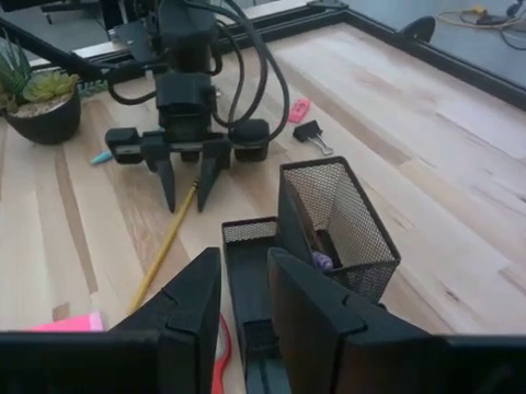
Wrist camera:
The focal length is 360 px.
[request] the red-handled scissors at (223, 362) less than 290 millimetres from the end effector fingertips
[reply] Yes.
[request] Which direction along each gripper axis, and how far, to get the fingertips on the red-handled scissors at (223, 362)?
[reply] Left by 2 millimetres, down by 162 millimetres, forward by 119 millimetres.
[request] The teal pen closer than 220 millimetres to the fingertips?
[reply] No.
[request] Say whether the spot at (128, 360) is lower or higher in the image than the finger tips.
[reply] Lower.
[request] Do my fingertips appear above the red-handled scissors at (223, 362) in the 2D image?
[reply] Yes.
